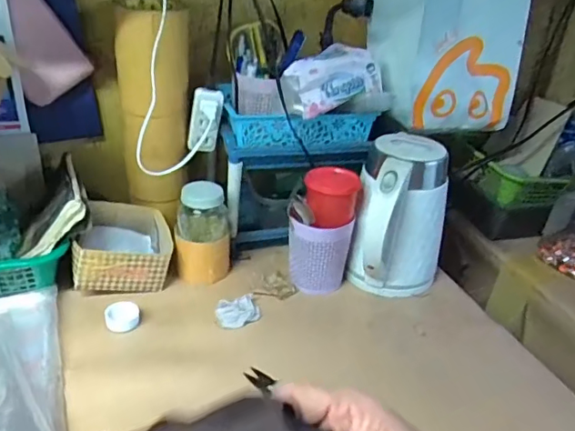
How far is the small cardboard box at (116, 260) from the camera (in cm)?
76.1
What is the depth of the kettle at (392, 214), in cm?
76.2
